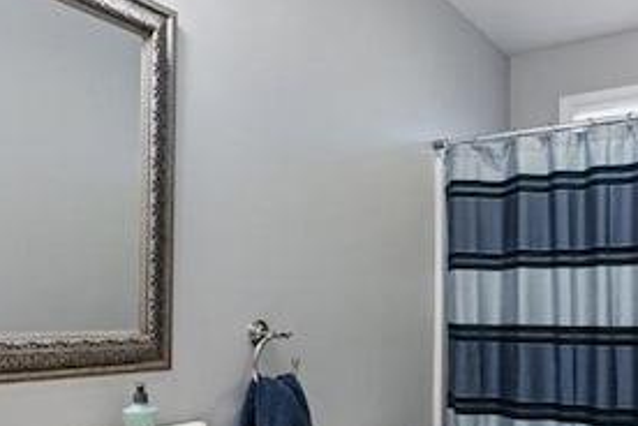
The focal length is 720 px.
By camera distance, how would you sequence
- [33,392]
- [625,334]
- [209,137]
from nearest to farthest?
[33,392] → [209,137] → [625,334]

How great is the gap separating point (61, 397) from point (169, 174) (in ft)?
1.62

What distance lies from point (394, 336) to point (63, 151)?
114 centimetres

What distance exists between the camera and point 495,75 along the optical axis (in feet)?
9.72

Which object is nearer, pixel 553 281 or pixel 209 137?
pixel 209 137

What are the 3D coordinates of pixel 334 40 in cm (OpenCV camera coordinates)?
(5, -46, 208)

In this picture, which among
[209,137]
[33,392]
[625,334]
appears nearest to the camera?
[33,392]

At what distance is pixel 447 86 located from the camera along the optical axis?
2601 millimetres

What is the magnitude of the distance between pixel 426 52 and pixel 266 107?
0.87 m

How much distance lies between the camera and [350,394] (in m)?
1.98

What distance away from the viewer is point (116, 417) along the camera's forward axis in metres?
1.41

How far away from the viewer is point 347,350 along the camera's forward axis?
6.55 feet

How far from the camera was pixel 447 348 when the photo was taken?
7.75 feet

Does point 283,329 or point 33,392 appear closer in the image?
point 33,392

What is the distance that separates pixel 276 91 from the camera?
1.86 meters

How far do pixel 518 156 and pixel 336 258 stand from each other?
0.75 meters

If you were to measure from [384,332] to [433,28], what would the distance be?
1075 mm

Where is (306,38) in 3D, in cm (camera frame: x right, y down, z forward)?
(-2, -44, 197)

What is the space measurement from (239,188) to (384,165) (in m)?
0.64

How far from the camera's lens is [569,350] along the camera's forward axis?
2.09 metres

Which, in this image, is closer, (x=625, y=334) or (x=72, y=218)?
(x=72, y=218)

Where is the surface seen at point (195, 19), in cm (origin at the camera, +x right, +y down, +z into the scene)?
(-25, -40, 168)

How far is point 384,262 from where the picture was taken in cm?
219
